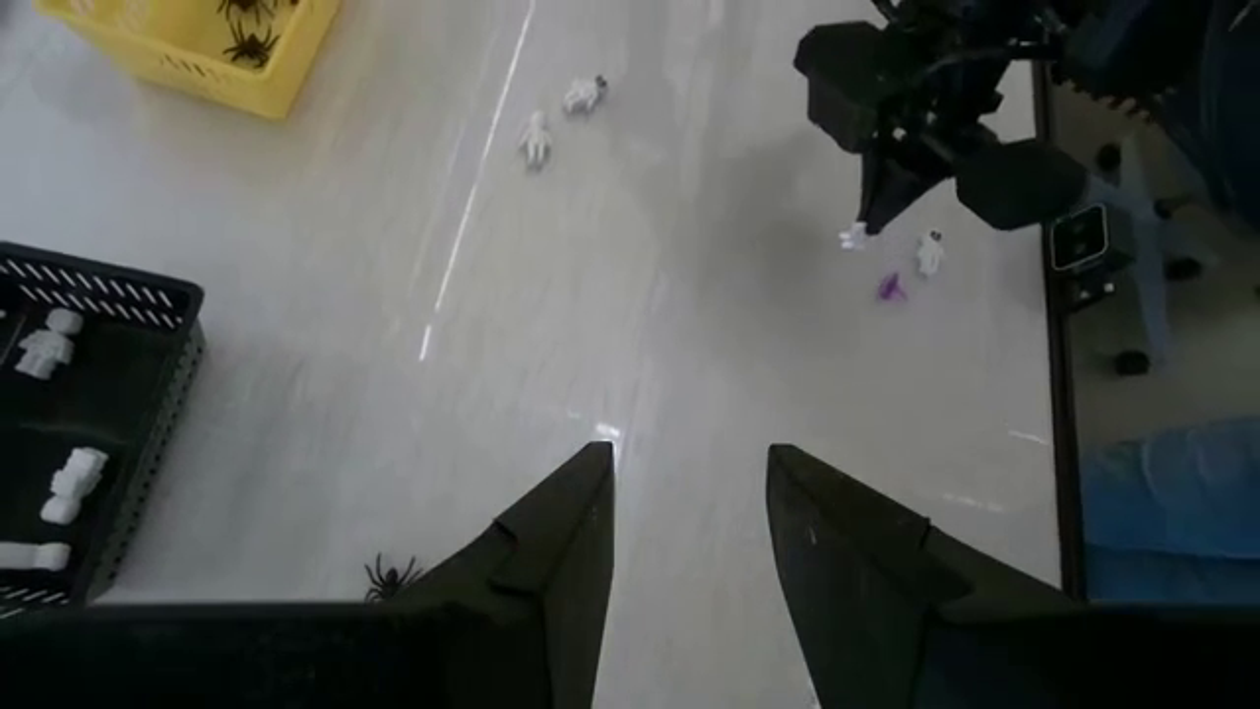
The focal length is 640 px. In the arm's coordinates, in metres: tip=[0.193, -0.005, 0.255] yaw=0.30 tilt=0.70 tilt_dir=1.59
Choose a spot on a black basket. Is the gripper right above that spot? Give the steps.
Black basket: pixel (107, 404)
Going straight down, the gripper lands at: (545, 541)
Gap right in the image ~ -0.221 m
Gap up in the image ~ 0.060 m
Image right, in the arm's axes = (cos(yaw), sin(yaw)) = (cos(0.30), sin(0.30)) = (0.955, 0.296)
Image up, in the arm's axes = (-sin(yaw), cos(yaw)) = (-0.296, 0.955)
Move = gap right * image right + gap up * image up = -0.221 * (0.955, 0.296) + 0.060 * (-0.296, 0.955) = (-0.229, -0.008) m
New position = tip + move = (0.193, -0.005) + (-0.229, -0.008) = (-0.036, -0.013) m
Length of the move = sqrt((-0.229)**2 + (-0.008)**2) = 0.229 m
Lined up (within 0.02 m)? 0.229 >= 0.02, so no
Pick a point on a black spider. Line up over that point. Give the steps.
Black spider: pixel (251, 48)
Going straight down, the gripper lands at: (545, 541)
Gap right in the image ~ -0.193 m
Gap up in the image ~ 0.283 m
Image right, in the arm's axes = (cos(yaw), sin(yaw)) = (cos(0.30), sin(0.30)) = (0.955, 0.296)
Image up, in the arm's axes = (-sin(yaw), cos(yaw)) = (-0.296, 0.955)
Move = gap right * image right + gap up * image up = -0.193 * (0.955, 0.296) + 0.283 * (-0.296, 0.955) = (-0.268, 0.213) m
New position = tip + move = (0.193, -0.005) + (-0.268, 0.213) = (-0.075, 0.208) m
Length of the move = sqrt((-0.268)**2 + 0.213**2) = 0.342 m
Lined up to begin with (within 0.02 m)? 0.342 >= 0.02, so no
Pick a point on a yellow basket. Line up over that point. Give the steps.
Yellow basket: pixel (150, 50)
Going straight down, the gripper lands at: (545, 541)
Gap right in the image ~ -0.219 m
Gap up in the image ~ 0.235 m
Image right, in the arm's axes = (cos(yaw), sin(yaw)) = (cos(0.30), sin(0.30)) = (0.955, 0.296)
Image up, in the arm's axes = (-sin(yaw), cos(yaw)) = (-0.296, 0.955)
Move = gap right * image right + gap up * image up = -0.219 * (0.955, 0.296) + 0.235 * (-0.296, 0.955) = (-0.279, 0.160) m
New position = tip + move = (0.193, -0.005) + (-0.279, 0.160) = (-0.086, 0.155) m
Length of the move = sqrt((-0.279)**2 + 0.160**2) = 0.322 m
Lined up to begin with (within 0.02 m)? 0.322 >= 0.02, so no
